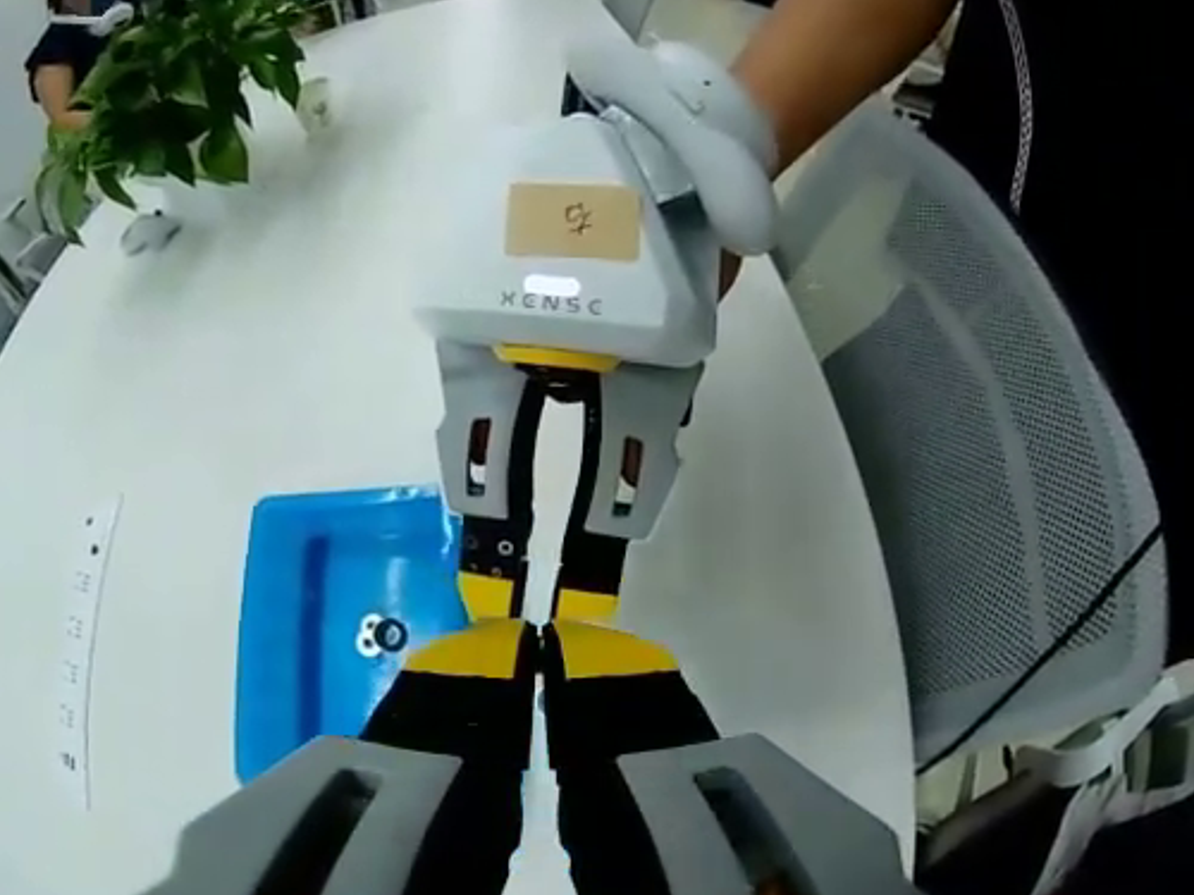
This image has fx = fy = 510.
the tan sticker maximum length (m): 0.025
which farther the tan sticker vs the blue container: blue container
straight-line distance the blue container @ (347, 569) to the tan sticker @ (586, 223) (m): 0.261
